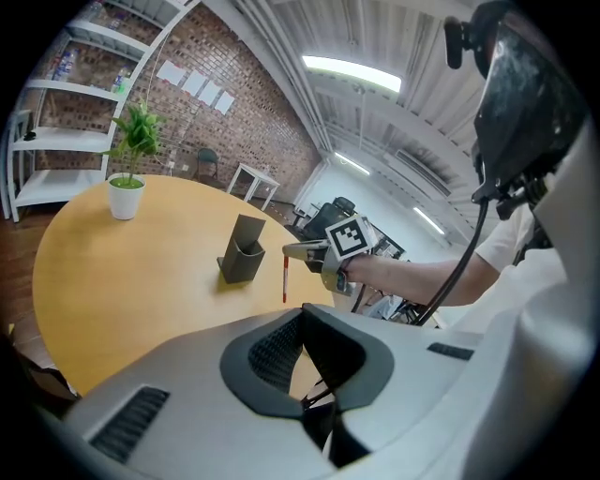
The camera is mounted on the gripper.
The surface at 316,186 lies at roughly 496 centimeters from the camera.
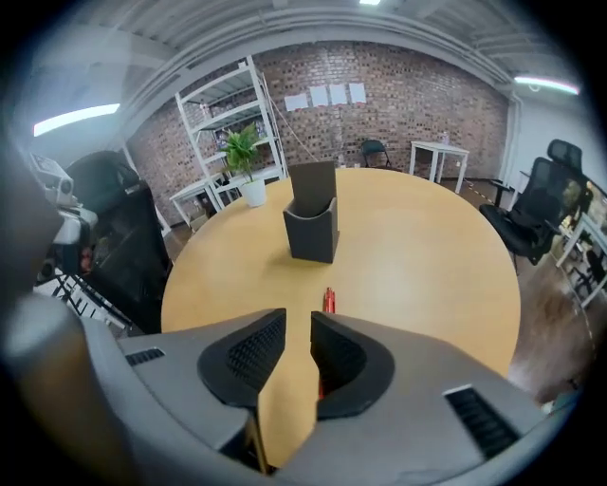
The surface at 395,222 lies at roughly 30 centimeters from the camera.
